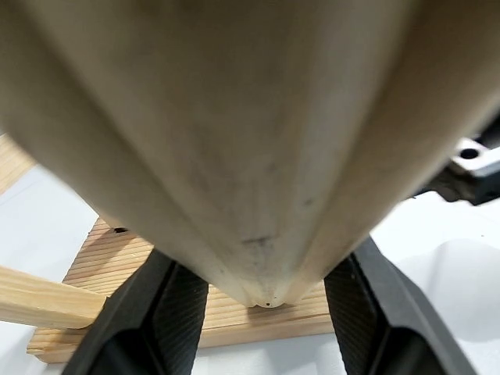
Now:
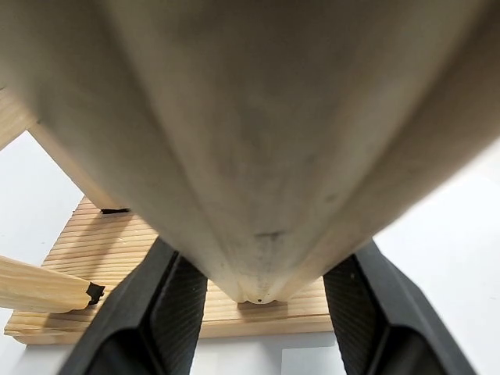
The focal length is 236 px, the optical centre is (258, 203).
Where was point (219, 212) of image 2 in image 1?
moved
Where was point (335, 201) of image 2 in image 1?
moved
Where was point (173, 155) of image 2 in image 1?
moved
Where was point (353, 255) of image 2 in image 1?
on the gripper
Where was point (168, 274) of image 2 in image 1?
on the gripper
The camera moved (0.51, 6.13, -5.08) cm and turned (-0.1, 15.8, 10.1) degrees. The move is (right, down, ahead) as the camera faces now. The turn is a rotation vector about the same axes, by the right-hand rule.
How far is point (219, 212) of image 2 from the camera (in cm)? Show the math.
In image 1: it moved, so can't triangulate
Depth by eye ≈ 4.8 cm
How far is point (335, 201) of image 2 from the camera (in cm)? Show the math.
In image 1: it moved, so can't triangulate
Depth by eye ≈ 4.5 cm
